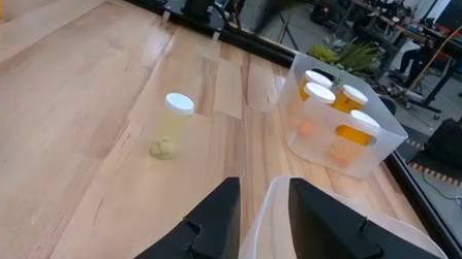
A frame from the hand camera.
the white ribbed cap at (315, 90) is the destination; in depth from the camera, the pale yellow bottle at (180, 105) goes farther
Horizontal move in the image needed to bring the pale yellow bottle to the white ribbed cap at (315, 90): right.
